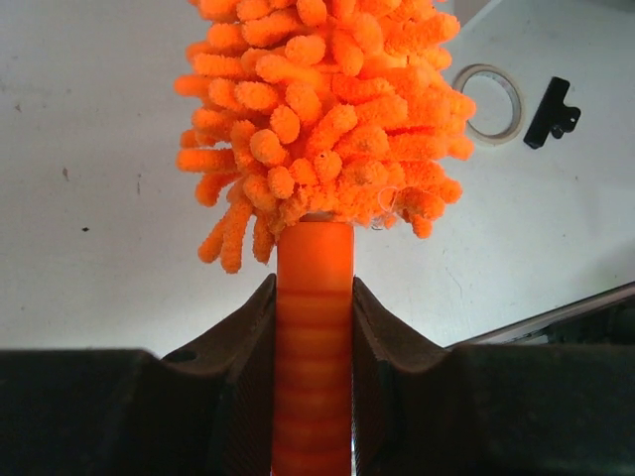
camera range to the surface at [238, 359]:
7.2 centimetres
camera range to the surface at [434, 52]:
11.8 centimetres
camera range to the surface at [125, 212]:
32.7 centimetres
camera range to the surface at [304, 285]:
11.6 centimetres
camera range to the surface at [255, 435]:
8.1 centimetres
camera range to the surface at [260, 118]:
11.3 centimetres
